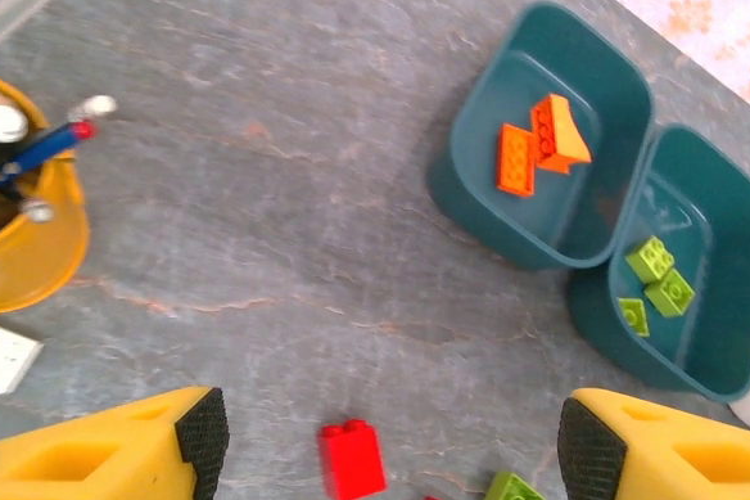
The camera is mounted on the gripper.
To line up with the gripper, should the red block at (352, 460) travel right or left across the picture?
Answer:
right
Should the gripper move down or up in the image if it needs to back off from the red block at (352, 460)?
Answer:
up
